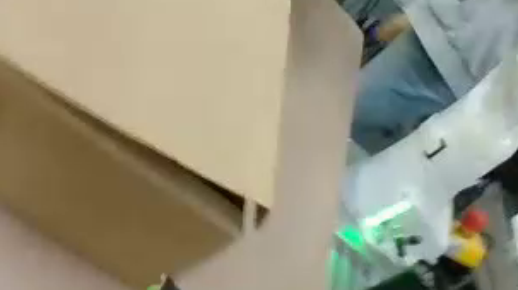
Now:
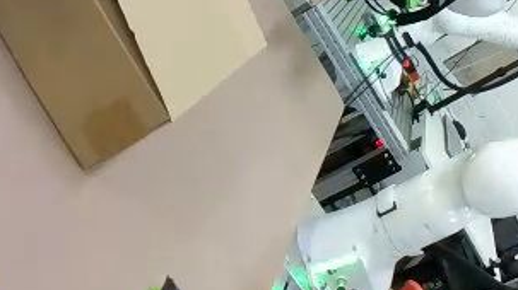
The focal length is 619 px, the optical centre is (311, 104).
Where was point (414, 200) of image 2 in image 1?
[463, 132]
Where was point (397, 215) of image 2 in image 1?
[447, 154]
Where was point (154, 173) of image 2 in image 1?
hidden
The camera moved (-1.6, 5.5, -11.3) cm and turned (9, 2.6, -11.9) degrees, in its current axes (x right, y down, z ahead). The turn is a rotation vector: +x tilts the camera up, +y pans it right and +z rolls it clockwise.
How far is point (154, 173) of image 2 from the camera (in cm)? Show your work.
Match in image 1: hidden, so can't triangulate
Depth ≈ 50.6 cm
